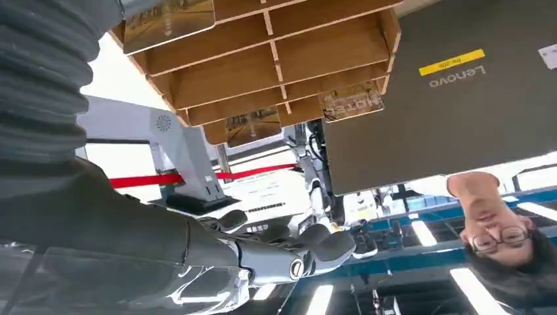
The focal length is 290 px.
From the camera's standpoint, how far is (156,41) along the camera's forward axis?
15.8 centimetres

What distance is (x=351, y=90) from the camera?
0.28m

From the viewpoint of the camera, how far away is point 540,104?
315 mm

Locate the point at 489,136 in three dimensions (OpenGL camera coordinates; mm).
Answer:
(243, 26, -325)

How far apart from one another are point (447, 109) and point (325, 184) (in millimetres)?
1907

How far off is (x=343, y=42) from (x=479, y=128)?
0.662ft

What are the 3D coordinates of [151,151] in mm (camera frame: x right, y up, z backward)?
(-1831, 122, -4072)

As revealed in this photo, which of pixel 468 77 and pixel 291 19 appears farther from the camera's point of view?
pixel 468 77

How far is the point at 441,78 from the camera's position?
369 millimetres

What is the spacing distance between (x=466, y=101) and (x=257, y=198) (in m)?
8.13

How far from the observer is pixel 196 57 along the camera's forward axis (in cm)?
22.0

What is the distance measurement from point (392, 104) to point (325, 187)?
1883 millimetres

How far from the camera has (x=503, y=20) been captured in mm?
361

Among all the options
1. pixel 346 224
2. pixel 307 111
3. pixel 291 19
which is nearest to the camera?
pixel 291 19

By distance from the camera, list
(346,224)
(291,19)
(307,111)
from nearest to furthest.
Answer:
1. (291,19)
2. (307,111)
3. (346,224)

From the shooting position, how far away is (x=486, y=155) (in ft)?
1.05

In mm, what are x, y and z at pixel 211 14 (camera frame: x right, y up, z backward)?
(-38, 81, -158)

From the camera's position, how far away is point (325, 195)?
7.245ft

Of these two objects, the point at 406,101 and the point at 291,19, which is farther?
the point at 406,101

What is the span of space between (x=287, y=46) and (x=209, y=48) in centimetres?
8.2

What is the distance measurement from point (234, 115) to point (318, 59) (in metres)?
0.10

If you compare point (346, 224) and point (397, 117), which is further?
point (346, 224)

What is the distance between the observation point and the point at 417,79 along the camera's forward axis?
381 millimetres
